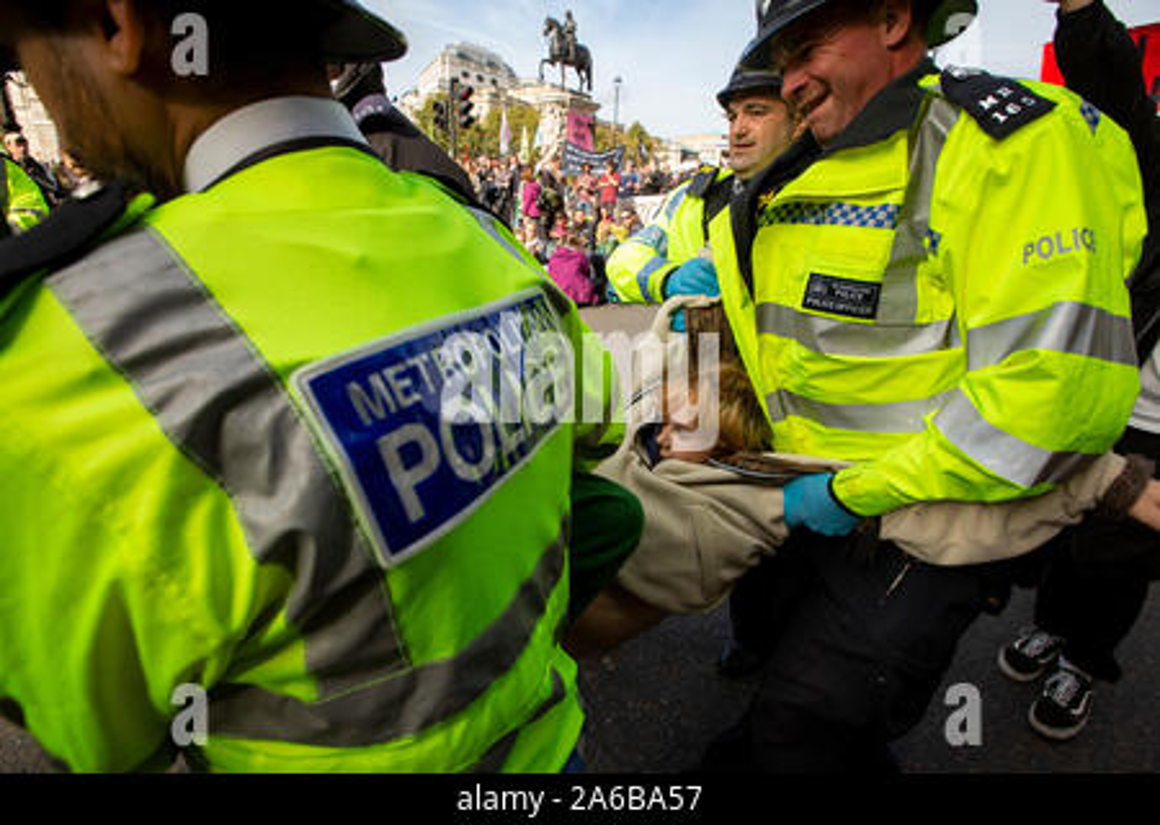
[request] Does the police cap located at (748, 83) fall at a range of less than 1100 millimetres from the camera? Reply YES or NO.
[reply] NO.
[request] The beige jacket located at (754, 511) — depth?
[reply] 1210 millimetres.
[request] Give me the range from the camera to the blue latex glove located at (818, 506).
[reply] 1157 millimetres.
